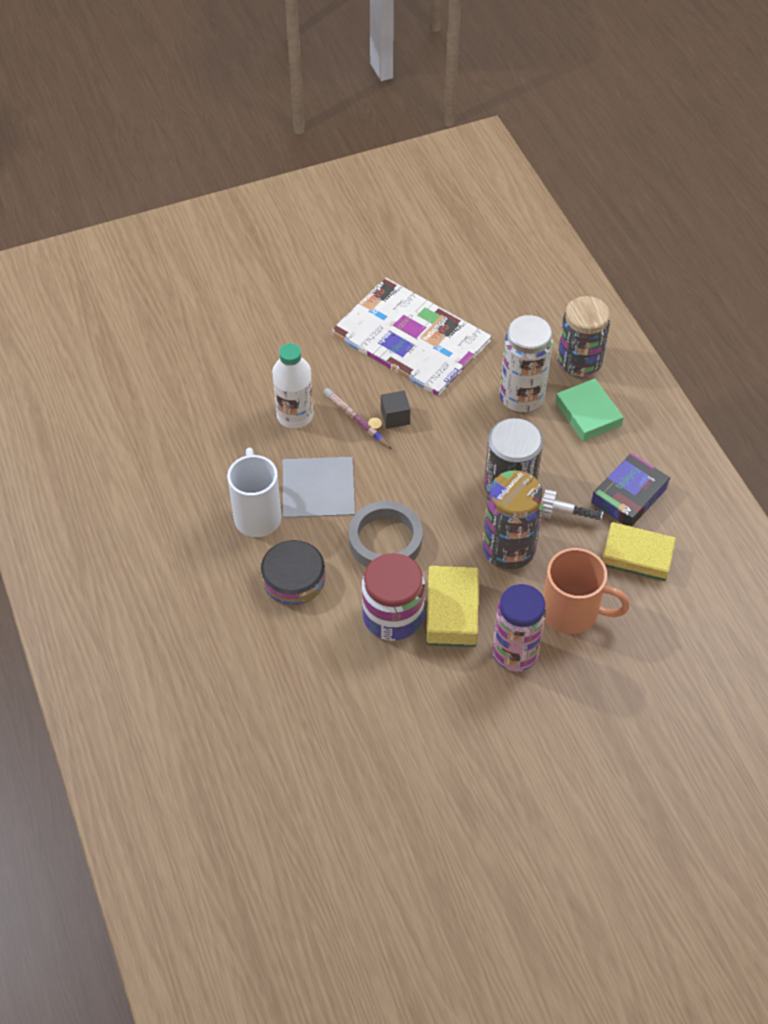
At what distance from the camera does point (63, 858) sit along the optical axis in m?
2.54

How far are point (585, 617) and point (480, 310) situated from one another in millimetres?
579

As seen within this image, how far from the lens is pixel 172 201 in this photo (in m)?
3.48

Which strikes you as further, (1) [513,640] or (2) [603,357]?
(2) [603,357]

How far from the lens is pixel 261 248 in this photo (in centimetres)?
228.4

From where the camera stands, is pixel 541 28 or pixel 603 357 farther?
pixel 541 28

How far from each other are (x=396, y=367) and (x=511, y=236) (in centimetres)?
33.8

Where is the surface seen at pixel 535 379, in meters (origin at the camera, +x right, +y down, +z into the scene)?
(0.214, -0.187, 2.032)

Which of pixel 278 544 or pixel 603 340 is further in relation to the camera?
pixel 603 340

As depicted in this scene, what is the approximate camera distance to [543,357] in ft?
6.56

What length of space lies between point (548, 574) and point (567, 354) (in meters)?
0.41

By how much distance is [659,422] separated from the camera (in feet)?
6.84

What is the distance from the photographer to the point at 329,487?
201.7cm

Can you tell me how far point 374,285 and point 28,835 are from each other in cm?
116.4

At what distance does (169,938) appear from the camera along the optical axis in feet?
5.44

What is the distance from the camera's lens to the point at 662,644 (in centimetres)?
187.7

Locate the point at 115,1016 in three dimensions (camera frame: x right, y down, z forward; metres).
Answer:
(-0.445, 0.837, 2.389)
